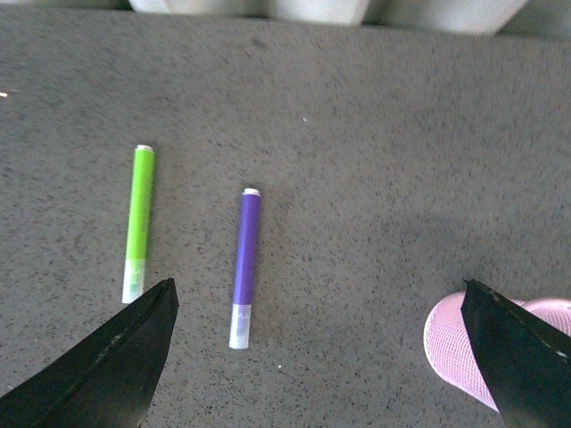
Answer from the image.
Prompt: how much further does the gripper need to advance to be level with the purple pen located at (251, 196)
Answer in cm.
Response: Moving straight along its axis, the tool tip reaches the level of the purple pen located at (251, 196) after 19.6 centimetres.

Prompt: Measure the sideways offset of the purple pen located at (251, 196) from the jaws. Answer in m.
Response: Taken left-right from the claw, the purple pen located at (251, 196) is located 0.037 metres to the left.

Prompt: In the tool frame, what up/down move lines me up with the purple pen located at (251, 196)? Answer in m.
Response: The gripper's vertical error to the purple pen located at (251, 196), expressed in its own frame, is 0.066 metres down.

